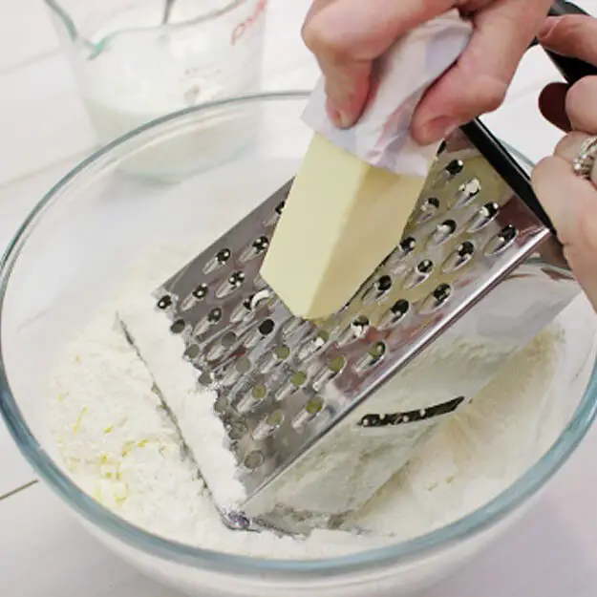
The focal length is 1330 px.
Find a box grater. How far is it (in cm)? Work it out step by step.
Location: (369, 347)
Edges: (208, 480), (541, 209)
Apparent span = sqrt((541 - 208)^2 + (480 - 209)^2) = 429 px
Physical span ≈ 17.0 cm
Distance = focal length * physical span / apparent span = 1330 * 17.0 / 429 = 52.7 cm
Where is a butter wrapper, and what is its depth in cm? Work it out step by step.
Location: (396, 97)
Edges: (354, 155), (458, 11)
Apparent span = sqrt((458 - 354)^2 + (155 - 11)^2) = 178 px
Physical span ≈ 5.7 cm
Distance = focal length * physical span / apparent span = 1330 * 5.7 / 178 = 42.6 cm
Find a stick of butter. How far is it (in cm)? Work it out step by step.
Location: (358, 179)
Edges: (292, 310), (453, 10)
Apparent span = sqrt((453 - 292)^2 + (310 - 10)^2) = 340 px
Physical span ≈ 11.9 cm
Distance = focal length * physical span / apparent span = 1330 * 11.9 / 340 = 46.5 cm
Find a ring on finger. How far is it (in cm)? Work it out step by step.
Location: (586, 159)
Edges: (581, 178), (592, 137)
Apparent span = sqrt((592 - 581)^2 + (178 - 137)^2) = 42 px
Physical span ≈ 1.5 cm
Distance = focal length * physical span / apparent span = 1330 * 1.5 / 42 = 47.5 cm
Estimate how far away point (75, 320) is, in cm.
62.7
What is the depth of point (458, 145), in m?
0.520
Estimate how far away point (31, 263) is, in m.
0.601
